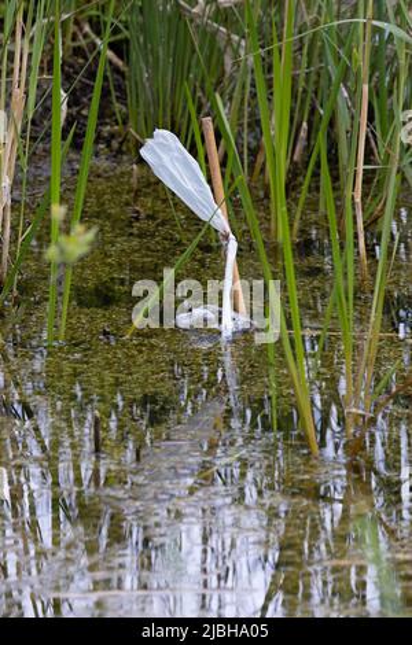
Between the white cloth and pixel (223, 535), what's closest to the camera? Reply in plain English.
Pixel (223, 535) is nearer the lens.

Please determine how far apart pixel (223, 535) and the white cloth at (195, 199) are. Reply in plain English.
Around 0.95 metres, point to point.

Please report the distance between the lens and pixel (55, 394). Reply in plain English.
It's about 3.78 metres away.

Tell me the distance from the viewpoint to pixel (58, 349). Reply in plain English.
It's 4.00 metres away.

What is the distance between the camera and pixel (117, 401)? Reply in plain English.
3.75 metres from the camera.

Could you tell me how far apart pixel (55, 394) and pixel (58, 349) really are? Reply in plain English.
0.24 metres

